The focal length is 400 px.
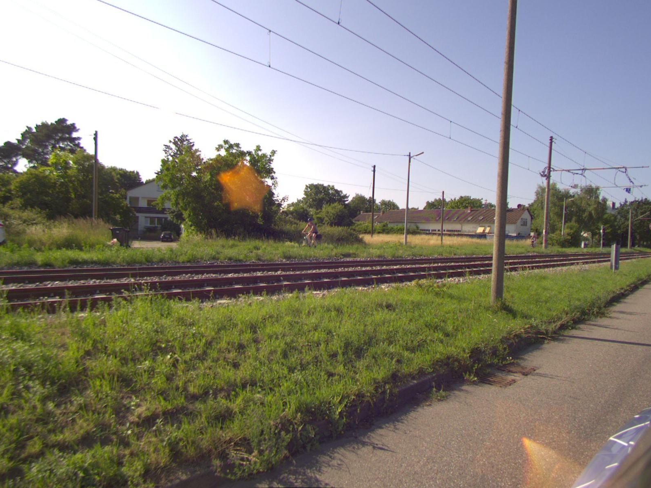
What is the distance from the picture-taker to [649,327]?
7877 millimetres

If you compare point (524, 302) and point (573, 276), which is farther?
point (573, 276)

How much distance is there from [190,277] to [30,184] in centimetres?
2788

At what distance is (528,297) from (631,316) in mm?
2079

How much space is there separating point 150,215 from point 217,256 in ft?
197

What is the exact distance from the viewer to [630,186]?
1465 inches

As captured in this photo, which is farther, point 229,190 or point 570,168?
point 570,168

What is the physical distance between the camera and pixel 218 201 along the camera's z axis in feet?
107

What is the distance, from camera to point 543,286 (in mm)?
10615

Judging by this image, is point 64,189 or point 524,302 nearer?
point 524,302

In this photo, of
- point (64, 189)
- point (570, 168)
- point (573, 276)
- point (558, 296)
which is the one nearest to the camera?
point (558, 296)

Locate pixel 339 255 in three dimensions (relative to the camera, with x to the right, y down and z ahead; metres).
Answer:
(0.53, 0.45, 16.74)

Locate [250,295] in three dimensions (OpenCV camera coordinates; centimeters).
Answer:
(-122, 80, 646)

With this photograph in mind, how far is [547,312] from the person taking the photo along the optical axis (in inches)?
315

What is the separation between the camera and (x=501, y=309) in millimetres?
7512

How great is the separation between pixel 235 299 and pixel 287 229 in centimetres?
3008

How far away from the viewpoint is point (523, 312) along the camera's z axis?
24.7ft

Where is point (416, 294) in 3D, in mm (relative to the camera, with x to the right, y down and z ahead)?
(1616, 868, 7386)

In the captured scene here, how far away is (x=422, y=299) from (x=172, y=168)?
93.0 feet

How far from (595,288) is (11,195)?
34917mm

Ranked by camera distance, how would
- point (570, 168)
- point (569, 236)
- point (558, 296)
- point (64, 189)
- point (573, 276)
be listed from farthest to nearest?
1. point (569, 236)
2. point (570, 168)
3. point (64, 189)
4. point (573, 276)
5. point (558, 296)

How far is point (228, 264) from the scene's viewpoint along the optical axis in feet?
37.9

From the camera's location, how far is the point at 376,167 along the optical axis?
165ft
